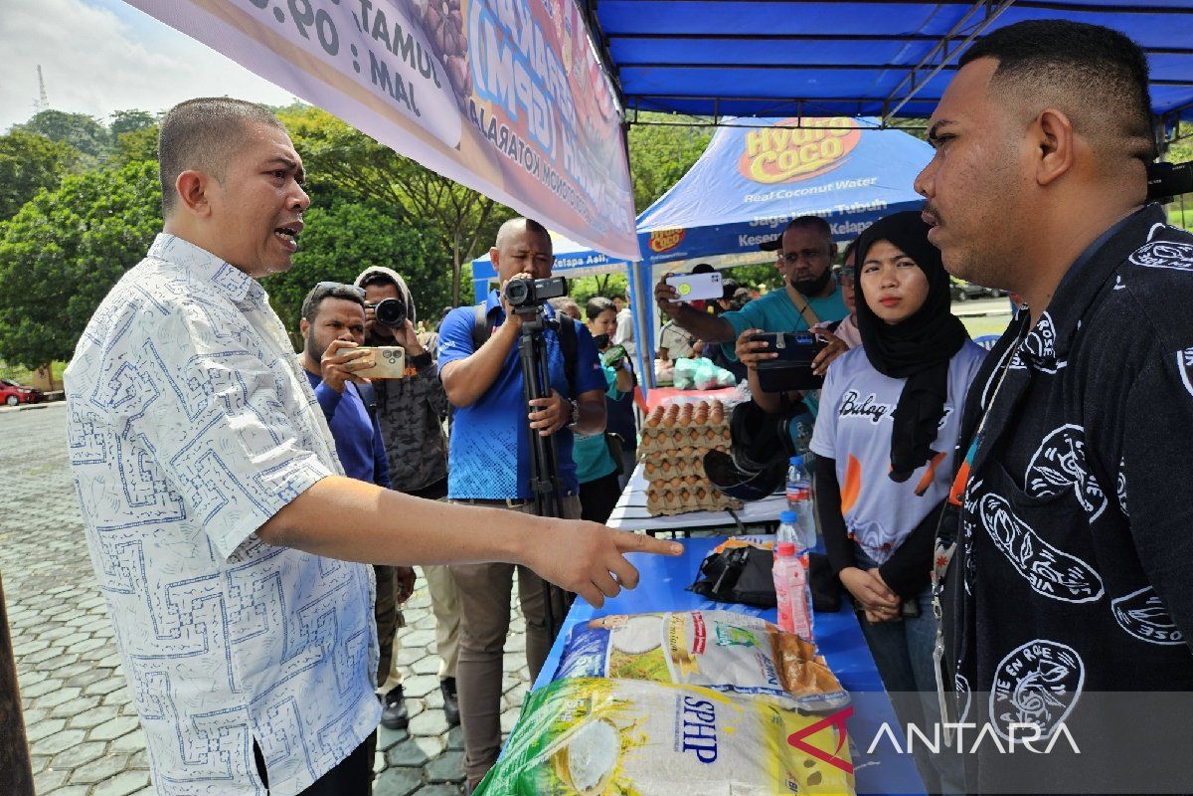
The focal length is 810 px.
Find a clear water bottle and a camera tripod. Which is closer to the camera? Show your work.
Clear water bottle: at (792, 591), depth ≈ 163.7 cm
Camera tripod: at (539, 443), depth ≈ 214.6 cm
Comparison: 163.7 < 214.6
Answer: clear water bottle
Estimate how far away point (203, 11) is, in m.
0.823
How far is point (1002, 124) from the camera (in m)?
1.092
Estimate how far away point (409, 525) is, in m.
1.080
